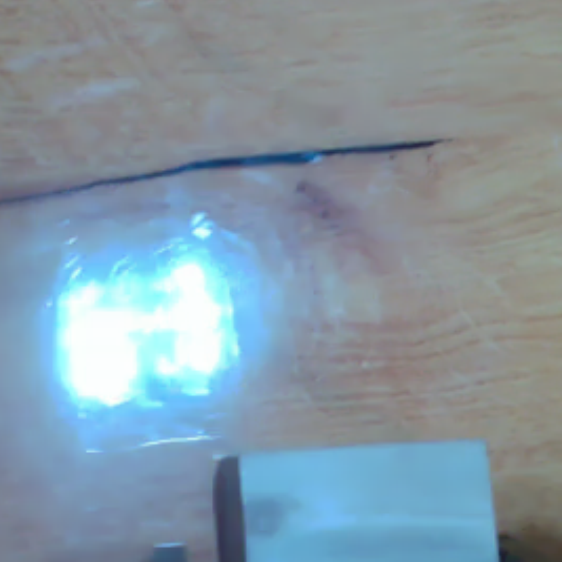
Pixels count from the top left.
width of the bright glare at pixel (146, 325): 4 cm
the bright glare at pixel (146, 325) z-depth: 24 cm
